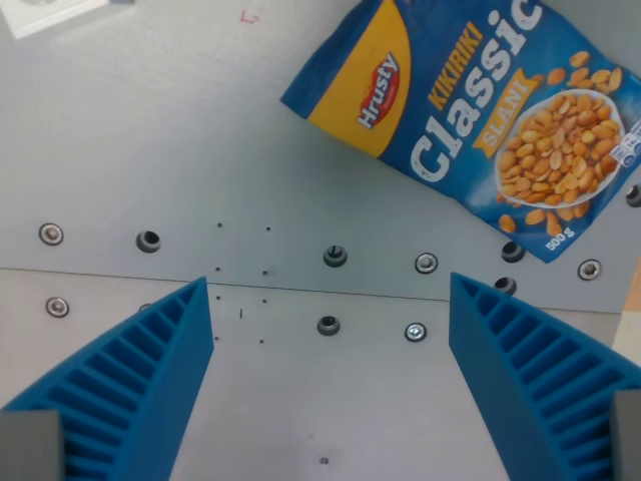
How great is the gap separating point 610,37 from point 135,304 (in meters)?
0.38

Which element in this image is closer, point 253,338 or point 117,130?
point 117,130

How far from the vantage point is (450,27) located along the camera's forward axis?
0.36m

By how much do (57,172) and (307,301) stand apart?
0.20 metres

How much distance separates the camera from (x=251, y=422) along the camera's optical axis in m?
0.51

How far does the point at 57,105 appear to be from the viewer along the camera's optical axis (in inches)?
16.17

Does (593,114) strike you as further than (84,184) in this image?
No

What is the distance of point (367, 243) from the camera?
1.479 ft

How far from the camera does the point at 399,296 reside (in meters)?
0.47

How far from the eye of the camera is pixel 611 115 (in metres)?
0.39

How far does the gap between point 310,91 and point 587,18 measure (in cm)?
18.4

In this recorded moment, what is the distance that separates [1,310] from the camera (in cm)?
46.8

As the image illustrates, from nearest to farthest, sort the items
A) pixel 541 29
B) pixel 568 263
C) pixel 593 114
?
pixel 541 29 < pixel 593 114 < pixel 568 263

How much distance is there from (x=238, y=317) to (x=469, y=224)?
18.8 cm

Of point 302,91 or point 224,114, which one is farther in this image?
point 224,114

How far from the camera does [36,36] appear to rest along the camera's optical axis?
1.292 feet

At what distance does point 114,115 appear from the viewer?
414 millimetres

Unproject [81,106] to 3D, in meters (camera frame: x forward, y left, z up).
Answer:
(0.411, 0.161, 0.099)

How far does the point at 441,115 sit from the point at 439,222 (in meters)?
0.09

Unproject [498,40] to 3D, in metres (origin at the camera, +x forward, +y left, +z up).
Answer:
(0.366, -0.105, 0.128)

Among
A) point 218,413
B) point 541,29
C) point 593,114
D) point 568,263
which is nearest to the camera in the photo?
point 541,29

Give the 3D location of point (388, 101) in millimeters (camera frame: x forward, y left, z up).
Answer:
(382, -42, 96)

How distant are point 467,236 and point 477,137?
0.283 ft
